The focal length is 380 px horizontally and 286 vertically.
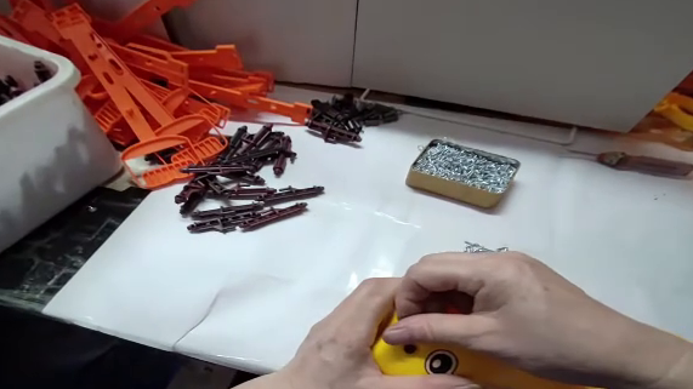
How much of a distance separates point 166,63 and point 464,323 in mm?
397

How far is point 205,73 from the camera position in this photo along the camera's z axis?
44.8 cm

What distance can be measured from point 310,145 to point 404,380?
1.067 ft

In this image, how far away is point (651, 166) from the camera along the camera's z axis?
42.4 cm

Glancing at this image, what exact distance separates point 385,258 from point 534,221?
152 mm

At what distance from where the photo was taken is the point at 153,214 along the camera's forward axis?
1.169 ft

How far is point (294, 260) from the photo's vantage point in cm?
32.2

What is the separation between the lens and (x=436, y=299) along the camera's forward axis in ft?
0.680

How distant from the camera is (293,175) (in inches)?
15.76

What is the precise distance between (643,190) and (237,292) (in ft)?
1.343

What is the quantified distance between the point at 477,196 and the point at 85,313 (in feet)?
1.213

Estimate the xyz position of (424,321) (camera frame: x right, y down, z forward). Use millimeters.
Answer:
(42, 89, 192)

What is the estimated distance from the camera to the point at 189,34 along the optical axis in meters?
0.485

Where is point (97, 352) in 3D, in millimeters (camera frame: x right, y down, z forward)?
(-411, 336, 536)

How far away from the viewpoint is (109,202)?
368 mm

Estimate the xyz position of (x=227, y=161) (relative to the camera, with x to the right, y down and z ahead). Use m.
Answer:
(-0.121, -0.039, 0.405)

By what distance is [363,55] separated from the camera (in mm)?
482

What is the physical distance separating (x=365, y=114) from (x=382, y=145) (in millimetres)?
53
